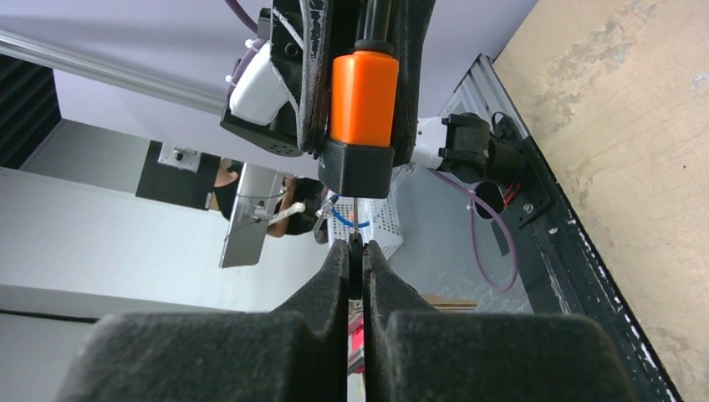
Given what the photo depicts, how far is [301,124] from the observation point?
117 mm

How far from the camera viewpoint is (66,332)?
2.437 m

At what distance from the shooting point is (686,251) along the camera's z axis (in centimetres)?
34.7

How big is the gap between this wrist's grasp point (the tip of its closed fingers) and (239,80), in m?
0.342

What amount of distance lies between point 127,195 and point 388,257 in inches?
105.31

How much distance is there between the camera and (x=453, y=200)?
72.3 cm

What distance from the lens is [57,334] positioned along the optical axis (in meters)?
2.411

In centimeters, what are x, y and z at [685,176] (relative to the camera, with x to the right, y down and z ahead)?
(32.6, -3.1, 36.1)

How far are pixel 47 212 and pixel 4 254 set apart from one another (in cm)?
36.1

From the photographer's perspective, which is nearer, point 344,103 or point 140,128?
point 344,103

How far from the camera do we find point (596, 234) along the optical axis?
1.429 ft

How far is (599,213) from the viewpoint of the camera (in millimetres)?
438

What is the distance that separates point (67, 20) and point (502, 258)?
85.8cm

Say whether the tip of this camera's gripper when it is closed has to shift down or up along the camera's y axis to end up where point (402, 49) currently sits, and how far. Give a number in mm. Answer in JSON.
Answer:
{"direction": "up", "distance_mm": 67}

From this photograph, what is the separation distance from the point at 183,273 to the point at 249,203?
167.2 cm

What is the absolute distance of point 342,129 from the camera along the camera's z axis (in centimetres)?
10.7

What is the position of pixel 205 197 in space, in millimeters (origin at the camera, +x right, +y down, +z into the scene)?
(-529, -33, 1228)

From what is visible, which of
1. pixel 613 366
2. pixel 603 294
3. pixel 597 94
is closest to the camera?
pixel 613 366

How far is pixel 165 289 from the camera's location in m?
2.520

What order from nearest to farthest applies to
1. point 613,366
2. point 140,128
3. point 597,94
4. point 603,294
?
point 613,366
point 603,294
point 597,94
point 140,128

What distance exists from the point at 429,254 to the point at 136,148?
10.891ft

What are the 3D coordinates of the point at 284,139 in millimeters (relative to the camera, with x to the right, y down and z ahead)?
(-101, -89, 479)

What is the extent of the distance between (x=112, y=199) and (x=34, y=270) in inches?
26.46

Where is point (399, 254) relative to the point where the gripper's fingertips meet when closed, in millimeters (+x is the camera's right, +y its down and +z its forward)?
(95, 101, 747)

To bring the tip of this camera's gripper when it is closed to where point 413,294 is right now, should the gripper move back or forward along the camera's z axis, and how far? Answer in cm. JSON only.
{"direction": "back", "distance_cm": 6.2}

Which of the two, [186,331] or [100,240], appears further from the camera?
[100,240]
